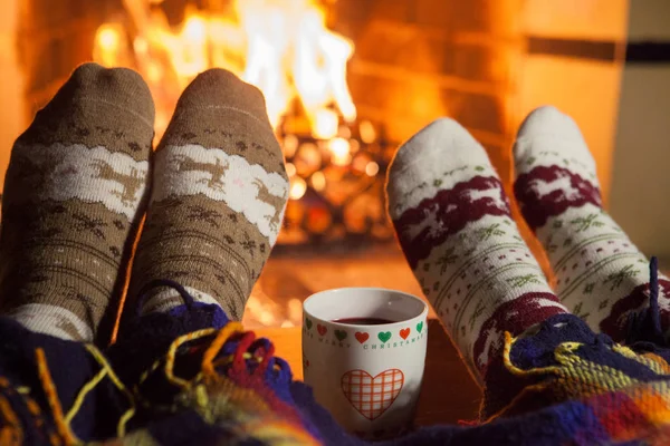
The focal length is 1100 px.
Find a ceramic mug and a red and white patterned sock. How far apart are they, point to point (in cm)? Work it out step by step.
Ceramic mug: pixel (365, 357), depth ≈ 67.0 cm
Red and white patterned sock: pixel (465, 241), depth ≈ 94.8 cm
Difference in the image plane ≈ 11.5 cm
Depth difference = 94.8 - 67.0 = 27.8 cm
Total distance = √(difference in the image plane² + depth difference²) = √(11.5² + 27.8²) = 30.1 cm
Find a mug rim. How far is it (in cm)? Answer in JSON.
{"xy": [366, 289], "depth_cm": 72.1}
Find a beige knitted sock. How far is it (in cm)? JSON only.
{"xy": [213, 196], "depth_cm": 89.2}
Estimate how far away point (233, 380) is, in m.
0.621
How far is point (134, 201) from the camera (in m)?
0.903
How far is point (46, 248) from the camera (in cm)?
81.2
